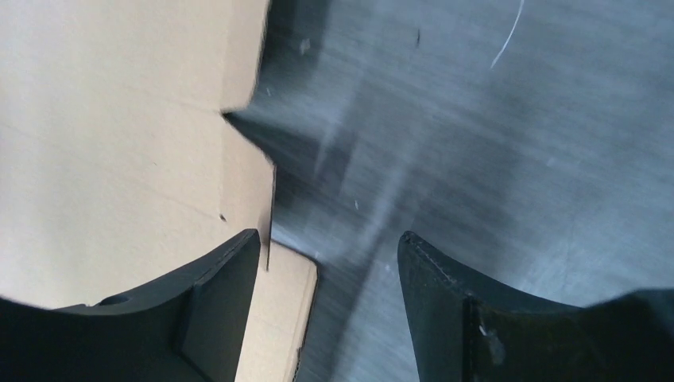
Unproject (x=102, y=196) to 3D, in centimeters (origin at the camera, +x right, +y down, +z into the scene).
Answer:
(-15.8, 0.1, 23.5)

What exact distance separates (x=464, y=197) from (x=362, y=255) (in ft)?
0.177

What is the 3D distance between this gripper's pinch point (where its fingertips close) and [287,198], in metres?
0.036

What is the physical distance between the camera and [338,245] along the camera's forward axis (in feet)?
0.554

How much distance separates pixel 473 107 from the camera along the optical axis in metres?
0.131

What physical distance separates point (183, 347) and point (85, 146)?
0.216 m

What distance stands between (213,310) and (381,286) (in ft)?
0.298

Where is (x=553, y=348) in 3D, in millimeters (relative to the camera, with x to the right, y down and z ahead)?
(33, 23, 50)

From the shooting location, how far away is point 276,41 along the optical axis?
0.158 meters

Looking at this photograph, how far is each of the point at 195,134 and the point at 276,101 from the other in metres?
0.056

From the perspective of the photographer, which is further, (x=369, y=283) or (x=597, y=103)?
(x=369, y=283)

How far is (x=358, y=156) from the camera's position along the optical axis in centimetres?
15.4

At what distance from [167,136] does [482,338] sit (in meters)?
0.192

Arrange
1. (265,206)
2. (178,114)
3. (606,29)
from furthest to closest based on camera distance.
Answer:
1. (178,114)
2. (265,206)
3. (606,29)

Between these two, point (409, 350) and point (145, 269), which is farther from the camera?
point (145, 269)

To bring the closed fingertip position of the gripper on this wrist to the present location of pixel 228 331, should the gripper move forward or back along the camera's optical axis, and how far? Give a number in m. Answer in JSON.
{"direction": "back", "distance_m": 0.042}

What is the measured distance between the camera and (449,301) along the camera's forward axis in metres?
0.085

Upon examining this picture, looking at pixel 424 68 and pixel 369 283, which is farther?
pixel 369 283

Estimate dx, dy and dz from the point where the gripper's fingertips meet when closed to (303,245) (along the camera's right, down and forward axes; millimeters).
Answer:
(-12, 8, 28)

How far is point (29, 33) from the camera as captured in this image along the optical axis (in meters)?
0.228

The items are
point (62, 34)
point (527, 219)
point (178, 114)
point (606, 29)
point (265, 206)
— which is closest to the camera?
point (606, 29)

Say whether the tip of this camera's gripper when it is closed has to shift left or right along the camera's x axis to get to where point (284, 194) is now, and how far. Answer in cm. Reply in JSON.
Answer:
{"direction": "left", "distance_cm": 2.2}

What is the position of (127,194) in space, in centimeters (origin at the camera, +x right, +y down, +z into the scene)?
(-13.5, -0.1, 22.4)

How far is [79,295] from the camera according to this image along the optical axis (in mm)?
276

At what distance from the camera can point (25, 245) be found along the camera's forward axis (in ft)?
0.961

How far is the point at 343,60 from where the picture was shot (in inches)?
5.80

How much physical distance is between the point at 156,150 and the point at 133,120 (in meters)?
0.024
